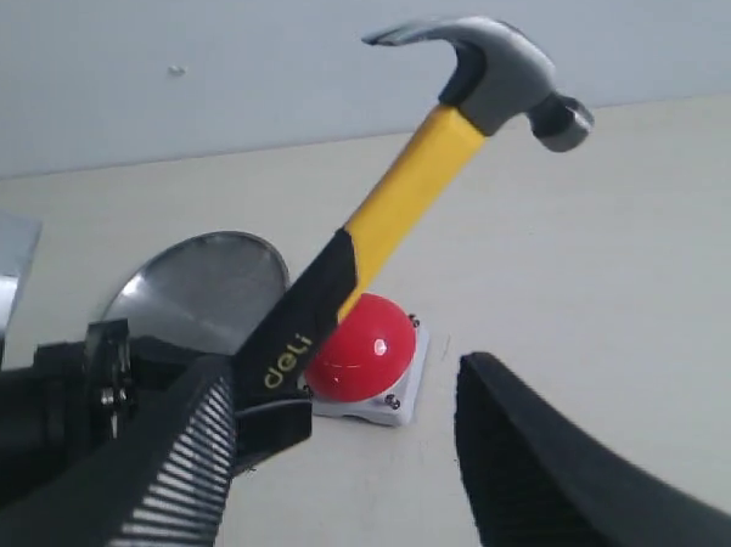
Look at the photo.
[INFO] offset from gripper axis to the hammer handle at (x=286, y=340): 23 mm left and 61 mm down
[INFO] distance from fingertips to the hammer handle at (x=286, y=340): 141 mm
